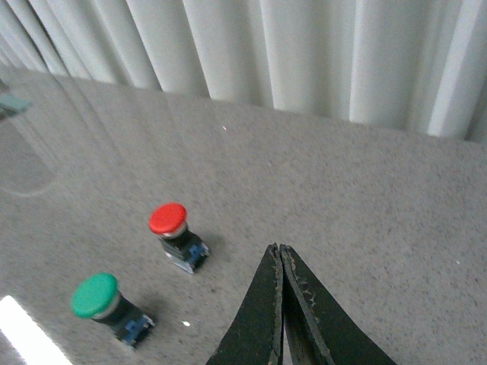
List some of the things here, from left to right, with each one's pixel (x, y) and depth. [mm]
1. green push button: [94, 294]; 241 mm
2. red push button: [167, 217]; 286 mm
3. white curtain: [418, 65]; 412 mm

